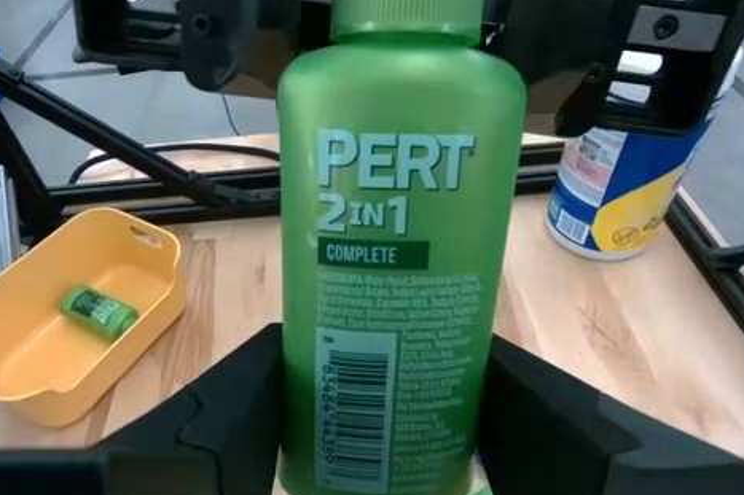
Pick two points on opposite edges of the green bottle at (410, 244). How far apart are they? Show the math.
True size ≈ 3.5 cm
Opposite edges: (284, 244), (504, 244)
Size in pixels = 504 − 284 = 220 px
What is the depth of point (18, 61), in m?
2.951
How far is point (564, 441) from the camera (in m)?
0.066
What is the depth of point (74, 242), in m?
0.529
